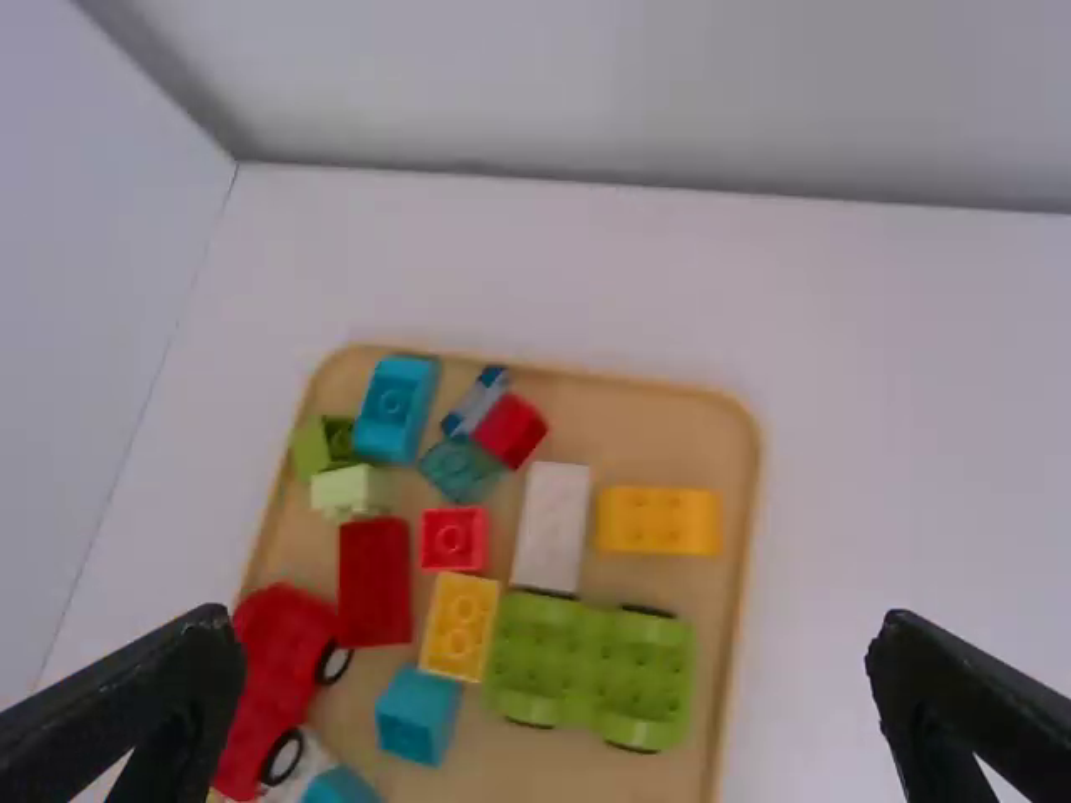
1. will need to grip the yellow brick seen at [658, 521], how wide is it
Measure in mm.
32 millimetres
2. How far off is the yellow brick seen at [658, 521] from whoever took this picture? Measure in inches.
12.5 inches
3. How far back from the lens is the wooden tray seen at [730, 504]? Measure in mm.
333 millimetres
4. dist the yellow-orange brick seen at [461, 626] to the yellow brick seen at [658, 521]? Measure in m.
0.110 metres
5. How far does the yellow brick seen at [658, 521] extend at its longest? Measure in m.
0.063 metres
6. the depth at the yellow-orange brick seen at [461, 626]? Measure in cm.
32.1 centimetres
